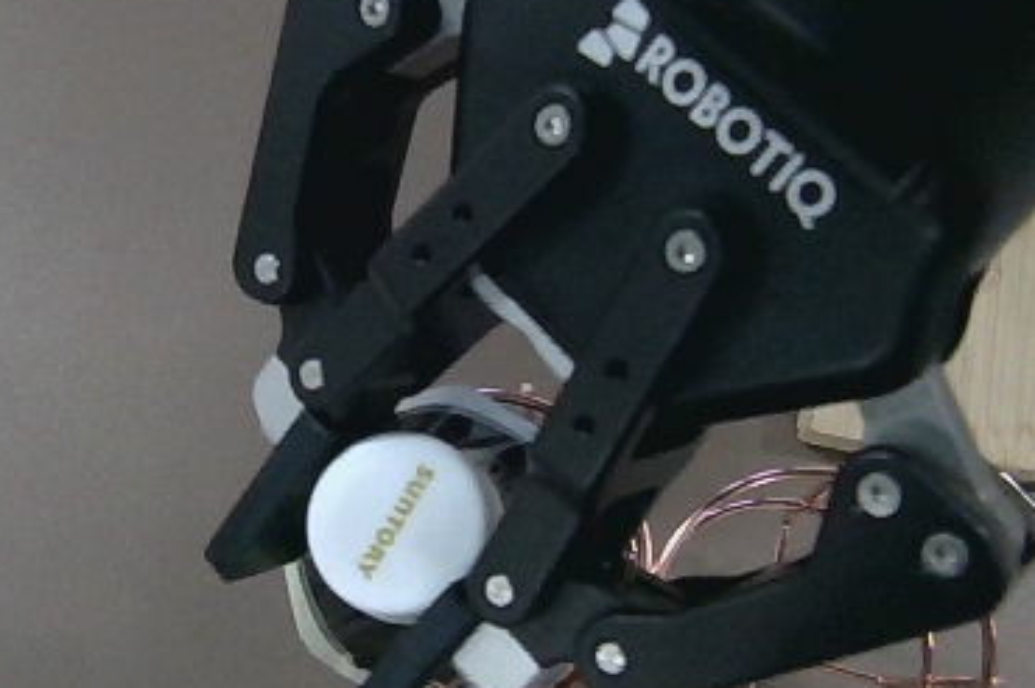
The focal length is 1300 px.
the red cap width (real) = No red cap in this image.
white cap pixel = <395, 524>
